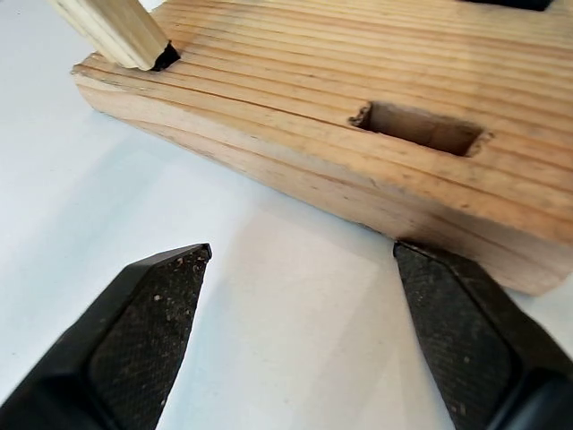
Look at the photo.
Q: What depth does the camera see the surface at column 521, row 253 at? Answer in a sentence.
A: The z-distance from the camera to the surface at column 521, row 253 is 6.9 centimetres.
Q: Guess how far the surface at column 158, row 343 is from the lens. Answer in a sentence.
A: From the lens, the surface at column 158, row 343 is about 6.6 centimetres away.
Q: Find the distance between the surface at column 417, row 270 and the camera. Answer in a sentence.
A: In this image, the depth of the surface at column 417, row 270 is roughly 7.7 centimetres.
Q: How far off is the surface at column 508, row 256 from whoever took this picture? Answer in a sentence.
A: The z-distance from the camera to the surface at column 508, row 256 is 7.2 centimetres.
Q: Give an estimate of the distance between the surface at column 521, row 253 and the surface at column 158, row 343. Answer in a sentence.
A: The direct distance between the surface at column 521, row 253 and the surface at column 158, row 343 works out to 9.3 centimetres.
Q: Judge whether the surface at column 382, row 309 lies more than 13 centimetres away from the camera. Write 1 for yes and 0 for no.
A: 0
